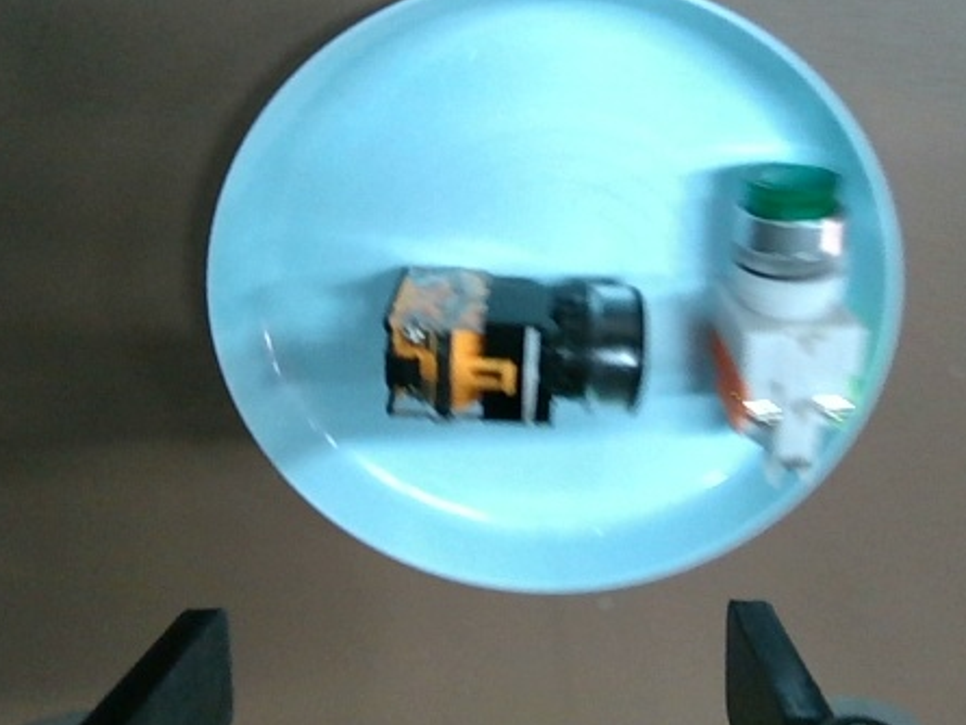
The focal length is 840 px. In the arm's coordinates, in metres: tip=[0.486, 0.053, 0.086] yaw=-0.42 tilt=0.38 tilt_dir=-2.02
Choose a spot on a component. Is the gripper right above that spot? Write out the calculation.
Component: pixel (489, 348)
Going straight down, the gripper lands at: (498, 434)
Error right in the picture ≈ -0.002 m
Error up in the picture ≈ 0.024 m
Picture right, in the arm's axes = (cos(yaw), sin(yaw)) = (cos(-0.42), sin(-0.42)) = (0.913, -0.408)
Picture up, in the arm's axes = (-sin(yaw), cos(yaw)) = (0.408, 0.913)
Move = error right × picture right + error up × picture up = -0.002 × (0.913, -0.408) + 0.024 × (0.408, 0.913) = (0.008, 0.023) m
Goal = tip + move = (0.486, 0.053) + (0.008, 0.023) = (0.494, 0.076) m
Length of the move = √(0.008² + 0.023²) = 0.024 m
Lined up (within 0.02 m)? 0.024 ≥ 0.02, so no
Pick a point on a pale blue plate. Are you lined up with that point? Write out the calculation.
Pale blue plate: pixel (537, 122)
Going straight down, the gripper lands at: (498, 434)
Error right in the picture ≈ 0.011 m
Error up in the picture ≈ 0.074 m
Picture right, in the arm's axes = (cos(yaw), sin(yaw)) = (cos(-0.42), sin(-0.42)) = (0.913, -0.408)
Picture up, in the arm's axes = (-sin(yaw), cos(yaw)) = (0.408, 0.913)
Move = error right × picture right + error up × picture up = 0.011 × (0.913, -0.408) + 0.074 × (0.408, 0.913) = (0.040, 0.063) m
Goal = tip + move = (0.486, 0.053) + (0.040, 0.063) = (0.526, 0.116) m
Length of the move = √(0.040² + 0.063²) = 0.075 m
Lined up (within 0.02 m)? 0.075 ≥ 0.02, so no
